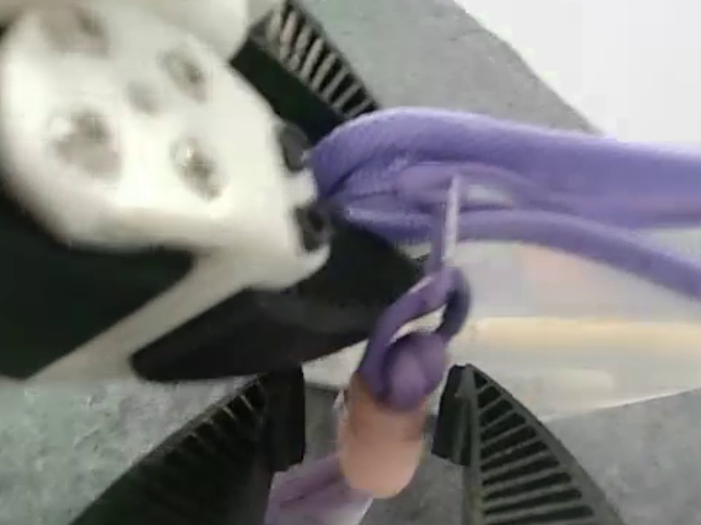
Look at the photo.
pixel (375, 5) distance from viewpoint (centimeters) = 52
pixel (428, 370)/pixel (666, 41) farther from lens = pixel (666, 41)
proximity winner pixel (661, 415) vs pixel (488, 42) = pixel (661, 415)
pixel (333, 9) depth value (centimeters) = 50
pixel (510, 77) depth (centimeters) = 51
